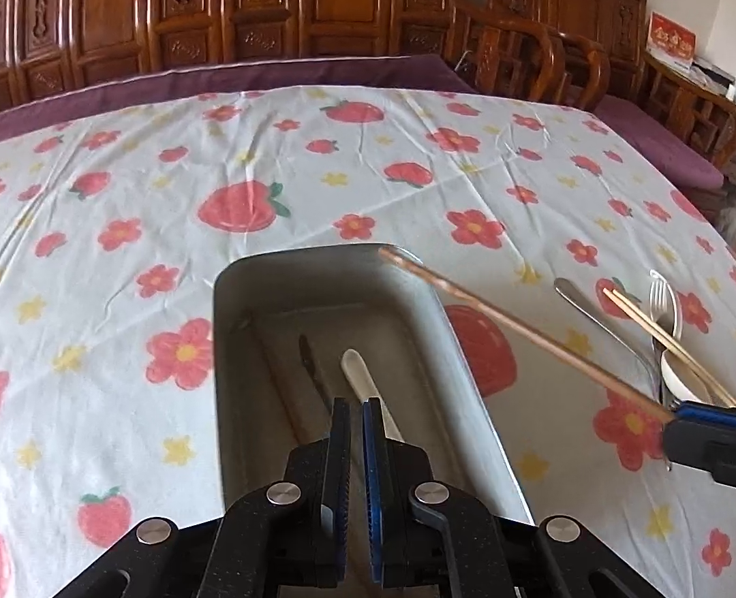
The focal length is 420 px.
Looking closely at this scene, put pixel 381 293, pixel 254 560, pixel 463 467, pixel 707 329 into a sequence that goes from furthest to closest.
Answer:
pixel 707 329, pixel 381 293, pixel 463 467, pixel 254 560

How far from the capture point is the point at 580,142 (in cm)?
55.7

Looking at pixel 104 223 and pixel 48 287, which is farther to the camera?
pixel 104 223

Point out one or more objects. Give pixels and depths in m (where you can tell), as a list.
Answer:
- steel tray [466,388]: 0.198 m
- table [84,224]: 0.328 m
- white spoon [364,381]: 0.245 m
- brown wooden chopstick [507,320]

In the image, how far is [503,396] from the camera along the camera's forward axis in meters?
0.252

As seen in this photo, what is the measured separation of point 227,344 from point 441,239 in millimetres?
201

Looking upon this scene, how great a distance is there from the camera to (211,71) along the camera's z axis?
0.939 m

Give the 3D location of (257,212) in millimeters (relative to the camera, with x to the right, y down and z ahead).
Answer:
(-96, -76, 352)

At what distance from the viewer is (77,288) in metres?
0.276

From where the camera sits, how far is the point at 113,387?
226 mm

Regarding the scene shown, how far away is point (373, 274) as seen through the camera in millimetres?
266

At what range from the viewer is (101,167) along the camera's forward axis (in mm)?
397

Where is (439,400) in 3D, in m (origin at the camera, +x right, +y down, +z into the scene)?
(0.042, 0.059, 0.239)

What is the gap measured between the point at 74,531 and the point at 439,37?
136.8 cm

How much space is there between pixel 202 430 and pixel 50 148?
50.0 centimetres

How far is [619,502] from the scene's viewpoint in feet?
0.665

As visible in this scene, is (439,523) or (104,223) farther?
(104,223)

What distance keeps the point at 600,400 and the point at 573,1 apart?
1.459 metres
